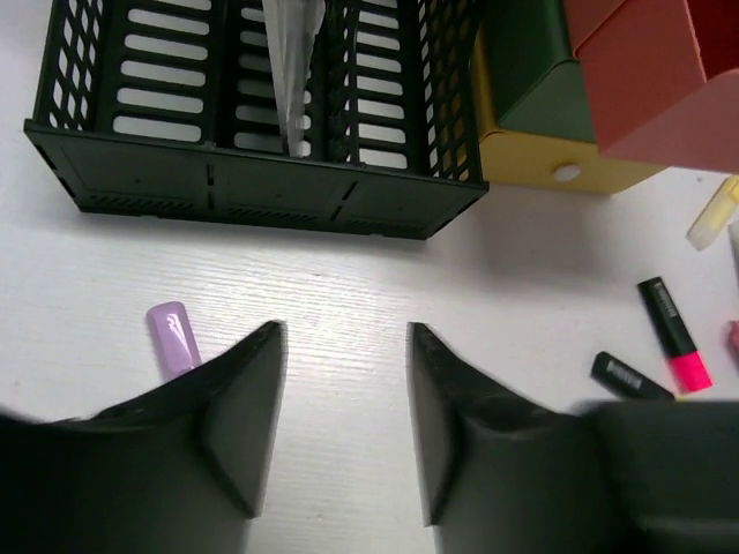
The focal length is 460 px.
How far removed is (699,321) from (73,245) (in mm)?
536

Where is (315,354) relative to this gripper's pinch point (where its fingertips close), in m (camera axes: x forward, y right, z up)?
(0.169, -0.026, -0.035)

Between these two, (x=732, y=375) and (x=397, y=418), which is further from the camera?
(x=732, y=375)

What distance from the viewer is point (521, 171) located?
1.258 feet

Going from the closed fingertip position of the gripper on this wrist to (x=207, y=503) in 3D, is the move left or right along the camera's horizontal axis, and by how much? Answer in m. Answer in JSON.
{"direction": "left", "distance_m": 0.022}

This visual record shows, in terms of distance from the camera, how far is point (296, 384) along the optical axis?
309mm

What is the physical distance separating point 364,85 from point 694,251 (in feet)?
1.22

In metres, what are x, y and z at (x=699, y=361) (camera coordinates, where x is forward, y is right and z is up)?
(0.399, 0.301, -0.072)

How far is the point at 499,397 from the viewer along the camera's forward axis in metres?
0.08

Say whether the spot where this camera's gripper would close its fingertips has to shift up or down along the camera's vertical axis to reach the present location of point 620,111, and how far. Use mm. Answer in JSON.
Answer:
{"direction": "up", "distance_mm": 99}

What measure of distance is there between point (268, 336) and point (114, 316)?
205 mm

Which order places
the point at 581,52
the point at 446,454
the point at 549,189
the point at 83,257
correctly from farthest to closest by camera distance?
1. the point at 549,189
2. the point at 83,257
3. the point at 581,52
4. the point at 446,454

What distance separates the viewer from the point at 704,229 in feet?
1.50

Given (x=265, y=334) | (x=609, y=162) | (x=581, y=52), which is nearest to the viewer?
(x=265, y=334)

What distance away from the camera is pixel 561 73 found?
266 millimetres

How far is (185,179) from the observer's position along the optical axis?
0.862ft

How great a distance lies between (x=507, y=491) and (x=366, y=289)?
289 mm

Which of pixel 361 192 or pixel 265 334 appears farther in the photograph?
pixel 361 192

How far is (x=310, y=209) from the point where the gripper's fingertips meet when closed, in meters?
0.17

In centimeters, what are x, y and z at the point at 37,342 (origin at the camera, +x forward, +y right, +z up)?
(27.1, -19.5, -3.7)

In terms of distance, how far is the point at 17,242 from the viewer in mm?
281

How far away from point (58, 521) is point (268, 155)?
22.0cm

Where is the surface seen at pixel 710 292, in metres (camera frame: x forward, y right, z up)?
(0.448, 0.350, -0.011)

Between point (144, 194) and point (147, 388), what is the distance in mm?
121

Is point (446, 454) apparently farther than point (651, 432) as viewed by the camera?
Yes

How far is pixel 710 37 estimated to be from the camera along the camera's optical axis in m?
0.25

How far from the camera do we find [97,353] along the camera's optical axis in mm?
279
